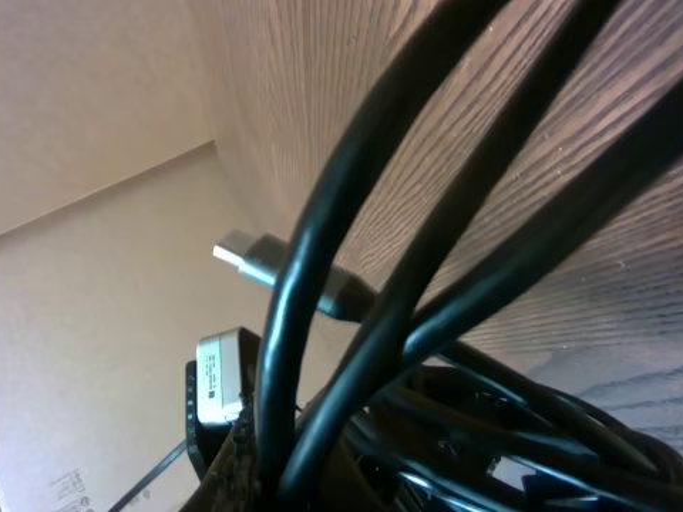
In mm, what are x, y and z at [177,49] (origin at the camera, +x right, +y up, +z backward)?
(-241, 303, -652)

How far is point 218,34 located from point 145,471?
744 millimetres

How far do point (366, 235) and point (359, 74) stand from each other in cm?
15.6

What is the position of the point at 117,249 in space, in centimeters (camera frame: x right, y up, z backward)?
(-46.2, 1.3, -90.9)

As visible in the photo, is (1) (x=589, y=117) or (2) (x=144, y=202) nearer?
(1) (x=589, y=117)

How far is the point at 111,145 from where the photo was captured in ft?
2.485

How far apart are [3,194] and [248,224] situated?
45.3cm

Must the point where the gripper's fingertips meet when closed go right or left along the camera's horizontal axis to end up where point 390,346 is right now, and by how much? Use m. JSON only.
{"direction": "right", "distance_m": 0.017}

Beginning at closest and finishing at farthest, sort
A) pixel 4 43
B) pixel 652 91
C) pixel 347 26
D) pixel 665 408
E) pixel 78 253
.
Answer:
pixel 652 91 < pixel 665 408 < pixel 347 26 < pixel 4 43 < pixel 78 253

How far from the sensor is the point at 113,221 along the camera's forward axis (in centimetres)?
91.8

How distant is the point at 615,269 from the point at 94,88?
686 mm

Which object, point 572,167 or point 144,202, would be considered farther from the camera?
point 144,202

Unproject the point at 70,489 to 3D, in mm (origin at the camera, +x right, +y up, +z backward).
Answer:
(-483, -418, -777)

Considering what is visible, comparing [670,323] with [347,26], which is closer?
[670,323]

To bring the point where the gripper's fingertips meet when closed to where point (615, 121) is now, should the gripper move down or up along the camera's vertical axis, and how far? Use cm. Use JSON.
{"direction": "up", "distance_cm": 7.4}

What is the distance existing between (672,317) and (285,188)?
460 mm

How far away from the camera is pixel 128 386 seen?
2.784 feet

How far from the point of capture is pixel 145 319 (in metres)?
0.891

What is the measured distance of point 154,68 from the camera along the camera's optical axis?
0.659 m

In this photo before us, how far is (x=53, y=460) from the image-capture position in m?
0.785

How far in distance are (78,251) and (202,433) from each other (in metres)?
0.846

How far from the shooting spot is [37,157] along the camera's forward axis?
0.681m

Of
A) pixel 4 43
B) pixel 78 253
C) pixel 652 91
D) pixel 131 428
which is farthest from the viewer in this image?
pixel 78 253

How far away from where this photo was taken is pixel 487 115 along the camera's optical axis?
18.8 centimetres

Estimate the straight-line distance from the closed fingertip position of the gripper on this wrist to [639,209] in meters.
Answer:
0.126

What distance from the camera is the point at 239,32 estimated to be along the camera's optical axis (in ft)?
1.364

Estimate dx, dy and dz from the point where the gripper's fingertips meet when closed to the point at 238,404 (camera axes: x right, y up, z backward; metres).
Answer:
(-0.034, -0.028, -0.097)
